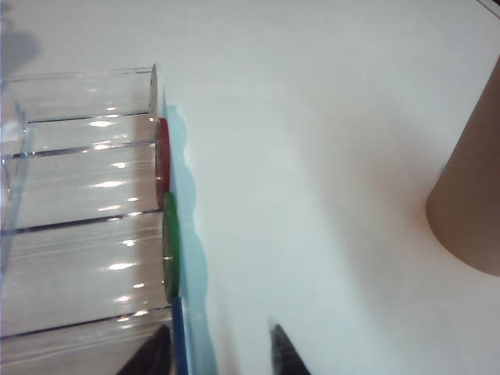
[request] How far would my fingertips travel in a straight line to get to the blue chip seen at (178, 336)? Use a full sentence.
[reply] The blue chip seen at (178, 336) lies roughly 1.2 centimetres from the fingertips.
